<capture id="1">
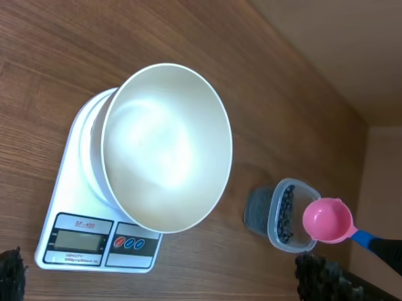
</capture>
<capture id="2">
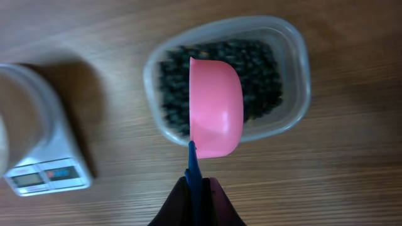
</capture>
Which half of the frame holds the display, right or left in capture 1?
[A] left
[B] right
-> [A] left
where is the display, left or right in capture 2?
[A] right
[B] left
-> [B] left
